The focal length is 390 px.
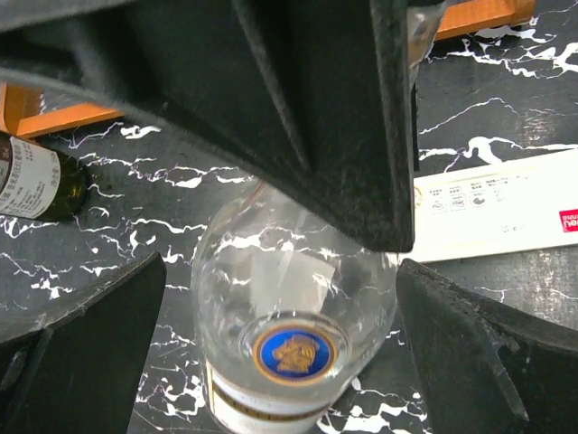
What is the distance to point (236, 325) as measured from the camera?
13.2cm

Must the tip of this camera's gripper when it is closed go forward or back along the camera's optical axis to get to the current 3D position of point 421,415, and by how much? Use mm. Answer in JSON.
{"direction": "forward", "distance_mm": 111}

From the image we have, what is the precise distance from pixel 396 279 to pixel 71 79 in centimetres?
12.4

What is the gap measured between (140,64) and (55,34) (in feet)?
0.055

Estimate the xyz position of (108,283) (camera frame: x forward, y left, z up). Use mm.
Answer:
(113, 53, -19)

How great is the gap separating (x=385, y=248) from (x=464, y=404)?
0.042 m

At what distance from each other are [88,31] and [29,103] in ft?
1.455

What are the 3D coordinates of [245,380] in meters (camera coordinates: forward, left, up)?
(0.136, 0.015, -0.057)

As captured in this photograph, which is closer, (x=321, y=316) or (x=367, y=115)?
(x=367, y=115)

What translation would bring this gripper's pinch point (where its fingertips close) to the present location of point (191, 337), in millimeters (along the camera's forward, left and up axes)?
(179, 78, -83)

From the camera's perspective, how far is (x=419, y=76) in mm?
299

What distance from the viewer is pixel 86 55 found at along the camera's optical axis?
0.255 feet

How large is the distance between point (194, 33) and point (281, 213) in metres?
0.066

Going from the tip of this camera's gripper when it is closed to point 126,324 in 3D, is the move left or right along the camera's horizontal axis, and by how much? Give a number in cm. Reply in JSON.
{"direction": "left", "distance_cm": 4.4}

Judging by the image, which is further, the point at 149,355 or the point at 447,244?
the point at 149,355

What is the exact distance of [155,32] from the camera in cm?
8.0

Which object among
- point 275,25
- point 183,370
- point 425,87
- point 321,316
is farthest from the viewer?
point 183,370

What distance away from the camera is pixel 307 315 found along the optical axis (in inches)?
4.94

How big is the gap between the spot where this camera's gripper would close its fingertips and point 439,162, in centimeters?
18.5

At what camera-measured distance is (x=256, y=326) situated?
12.8 cm

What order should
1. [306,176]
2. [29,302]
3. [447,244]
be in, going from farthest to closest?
[29,302] > [447,244] > [306,176]

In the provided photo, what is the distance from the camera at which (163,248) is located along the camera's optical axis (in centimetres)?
35.2

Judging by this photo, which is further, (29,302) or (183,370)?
(29,302)

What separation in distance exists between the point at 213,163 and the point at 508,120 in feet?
0.768

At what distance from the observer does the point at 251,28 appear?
70 millimetres

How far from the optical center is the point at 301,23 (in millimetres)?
73

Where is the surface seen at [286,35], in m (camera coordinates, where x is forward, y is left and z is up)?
(0.074, 0.000, 0.034)
